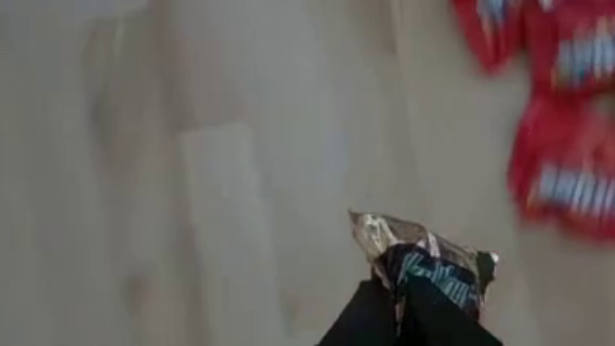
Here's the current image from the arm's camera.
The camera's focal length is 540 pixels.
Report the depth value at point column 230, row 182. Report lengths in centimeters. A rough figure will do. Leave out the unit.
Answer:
32
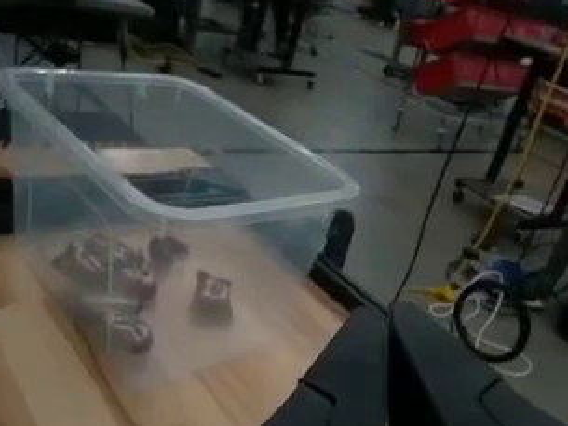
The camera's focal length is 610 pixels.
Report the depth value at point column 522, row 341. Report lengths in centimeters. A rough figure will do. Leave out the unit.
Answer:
201
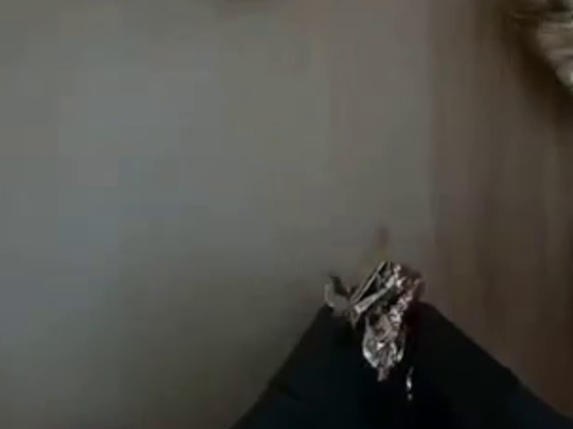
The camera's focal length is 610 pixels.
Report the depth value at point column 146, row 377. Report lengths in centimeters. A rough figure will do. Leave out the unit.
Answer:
11
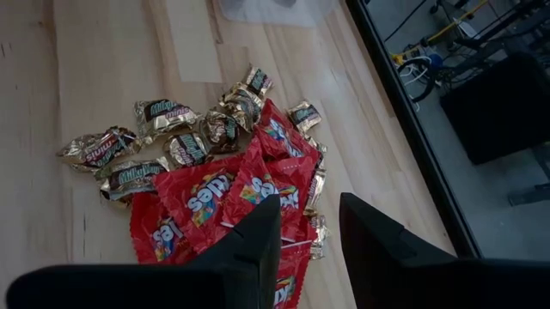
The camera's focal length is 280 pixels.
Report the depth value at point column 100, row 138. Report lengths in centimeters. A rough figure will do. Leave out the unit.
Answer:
20
